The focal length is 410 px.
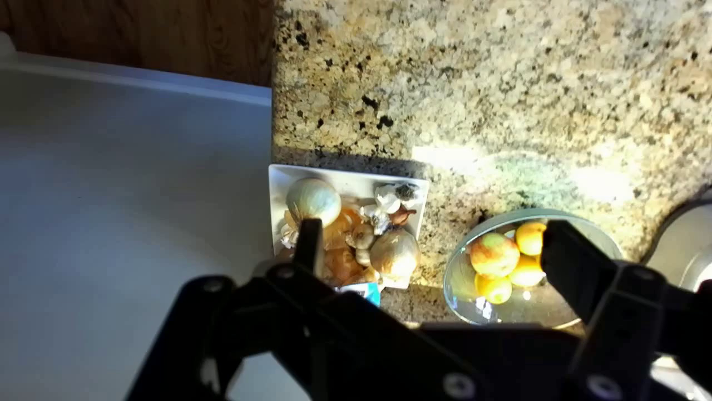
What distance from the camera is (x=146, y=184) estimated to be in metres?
1.073

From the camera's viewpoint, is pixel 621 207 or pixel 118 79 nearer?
pixel 621 207

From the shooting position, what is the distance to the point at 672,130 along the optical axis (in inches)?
24.97

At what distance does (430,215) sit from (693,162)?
432 millimetres

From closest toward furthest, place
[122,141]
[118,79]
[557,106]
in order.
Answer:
[557,106] < [122,141] < [118,79]

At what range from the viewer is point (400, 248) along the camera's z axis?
0.715 m

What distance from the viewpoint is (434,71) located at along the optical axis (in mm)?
606

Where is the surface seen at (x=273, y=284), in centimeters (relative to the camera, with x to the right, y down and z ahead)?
(-2.3, 2.3, 11.0)

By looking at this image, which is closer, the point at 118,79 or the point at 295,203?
the point at 295,203

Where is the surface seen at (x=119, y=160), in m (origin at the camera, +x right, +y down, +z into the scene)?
(-0.671, -0.114, 1.143)

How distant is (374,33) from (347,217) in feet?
1.039

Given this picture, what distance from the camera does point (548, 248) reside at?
6.23 inches

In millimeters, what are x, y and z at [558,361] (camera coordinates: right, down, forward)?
(42, 34, 86)

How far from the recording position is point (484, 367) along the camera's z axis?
0.084m

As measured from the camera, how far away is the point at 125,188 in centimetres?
105.1

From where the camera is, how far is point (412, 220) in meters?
0.737

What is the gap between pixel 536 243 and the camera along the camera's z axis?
713mm

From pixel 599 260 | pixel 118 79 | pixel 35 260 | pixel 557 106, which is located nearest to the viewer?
pixel 599 260

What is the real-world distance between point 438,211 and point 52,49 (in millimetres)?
1736

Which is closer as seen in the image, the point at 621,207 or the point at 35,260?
the point at 621,207

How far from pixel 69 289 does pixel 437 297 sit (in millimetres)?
726

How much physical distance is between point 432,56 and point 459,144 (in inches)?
6.07

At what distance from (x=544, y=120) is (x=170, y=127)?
3.743 ft
